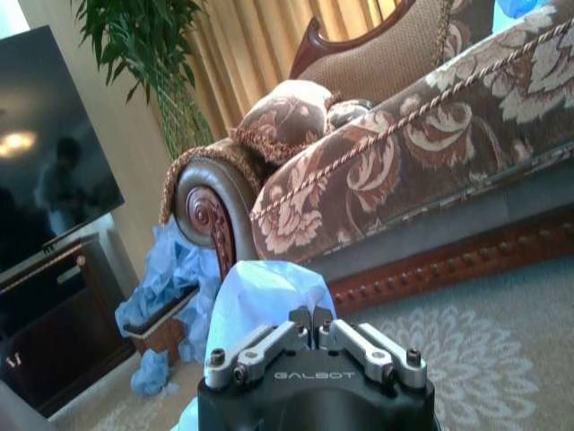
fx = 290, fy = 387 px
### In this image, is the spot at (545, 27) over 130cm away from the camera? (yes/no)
no

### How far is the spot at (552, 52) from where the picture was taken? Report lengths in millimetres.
536mm

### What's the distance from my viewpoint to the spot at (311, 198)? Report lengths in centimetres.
77.2cm

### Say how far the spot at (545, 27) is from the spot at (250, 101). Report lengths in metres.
2.275m

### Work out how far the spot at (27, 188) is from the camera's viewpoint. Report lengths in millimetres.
1802mm

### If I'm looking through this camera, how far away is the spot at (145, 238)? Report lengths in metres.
2.345m

